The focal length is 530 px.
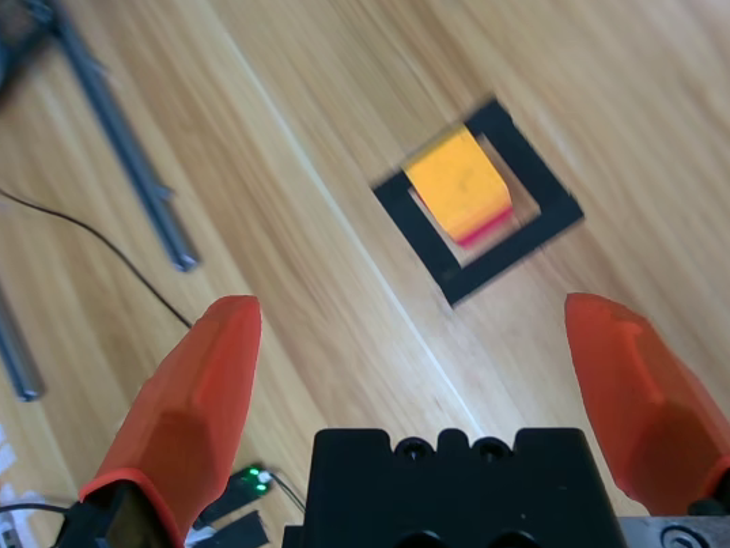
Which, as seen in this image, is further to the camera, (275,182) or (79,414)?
(79,414)

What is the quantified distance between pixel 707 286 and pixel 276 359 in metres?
0.284

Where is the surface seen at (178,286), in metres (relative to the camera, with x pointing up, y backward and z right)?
(-0.010, -0.425, -0.146)

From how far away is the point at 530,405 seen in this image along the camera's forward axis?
0.326 m

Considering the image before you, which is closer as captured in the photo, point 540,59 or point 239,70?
point 540,59

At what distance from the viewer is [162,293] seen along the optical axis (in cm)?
43.1

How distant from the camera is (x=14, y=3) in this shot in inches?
19.82

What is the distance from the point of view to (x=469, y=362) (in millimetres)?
342

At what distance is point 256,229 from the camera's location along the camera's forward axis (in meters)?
0.405

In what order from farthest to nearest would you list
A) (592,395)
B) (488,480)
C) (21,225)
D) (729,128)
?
(21,225)
(729,128)
(592,395)
(488,480)

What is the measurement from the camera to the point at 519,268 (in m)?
0.335

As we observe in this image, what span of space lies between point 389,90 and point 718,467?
335 mm

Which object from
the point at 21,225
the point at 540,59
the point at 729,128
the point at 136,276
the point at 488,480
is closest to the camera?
the point at 488,480

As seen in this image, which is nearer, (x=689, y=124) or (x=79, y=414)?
(x=689, y=124)

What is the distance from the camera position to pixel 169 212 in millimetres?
424

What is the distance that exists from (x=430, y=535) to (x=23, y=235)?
0.528 m

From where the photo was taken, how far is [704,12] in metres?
0.308

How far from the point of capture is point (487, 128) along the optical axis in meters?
0.349

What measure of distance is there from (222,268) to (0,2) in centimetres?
34.7

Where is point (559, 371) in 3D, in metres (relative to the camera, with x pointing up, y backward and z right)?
(-0.061, -0.323, 0.120)

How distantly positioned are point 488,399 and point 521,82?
206mm

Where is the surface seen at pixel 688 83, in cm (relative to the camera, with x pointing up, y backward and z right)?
(11.4, -30.9, 19.4)
